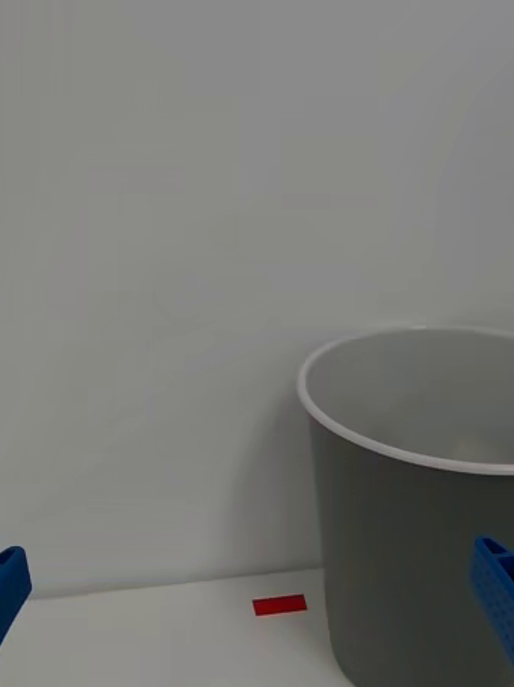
Question: Camera distance of point (289, 439)? Answer in a sentence.
Answer: It's about 49.2 centimetres away.

Question: Give me the range from the camera to point (280, 669). Tell me briefly.
Answer: Looks like 44.1 centimetres.

Question: Which object has the greater depth, point (248, 463) or point (414, 88)? Answer in a sentence.
Answer: I think point (248, 463).

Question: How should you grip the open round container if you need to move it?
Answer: Pinch its rim with one finger inside and one outside, then lift it slowly and keep it upright.

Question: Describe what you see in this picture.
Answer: A gray round bin with a lighter rim stands on a white surface against a plain pale wall, with a small red rectangular mark beside it and blue gripper fingers at the lower edges.

Question: Need depth of the gray bin located at (461, 539) from the camera. Tell me briefly.
Answer: About 31.5 centimetres from the camera.

